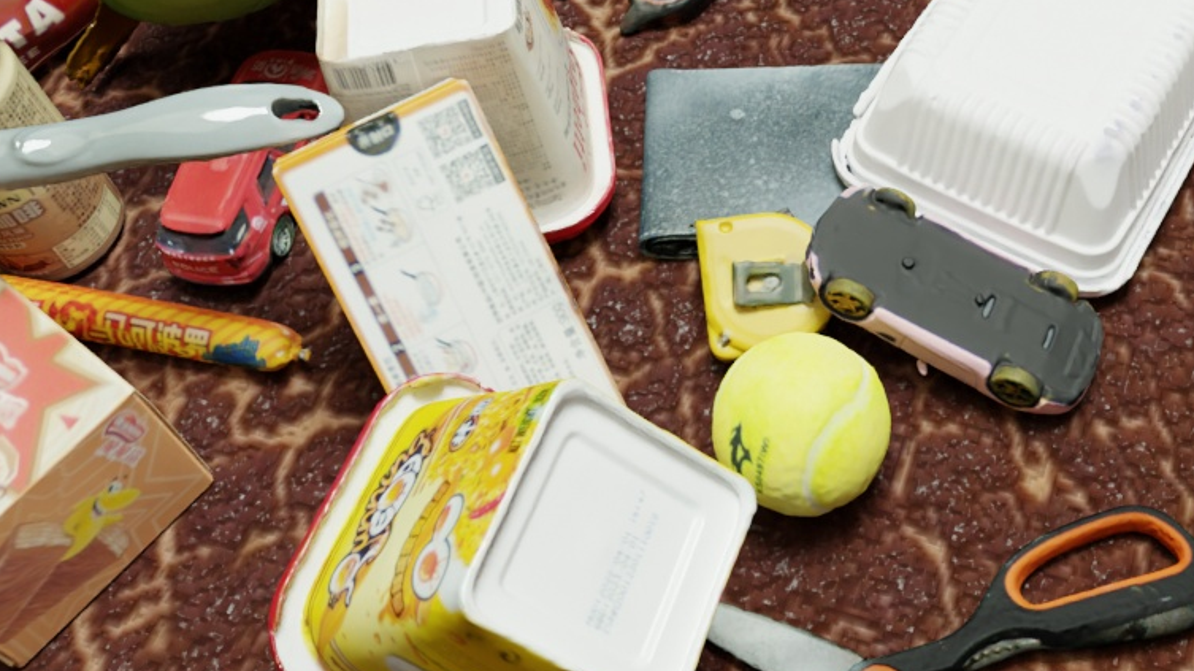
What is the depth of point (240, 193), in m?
0.618
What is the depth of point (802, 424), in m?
0.498
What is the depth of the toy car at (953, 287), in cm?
56.5
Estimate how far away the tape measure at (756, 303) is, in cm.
57.9
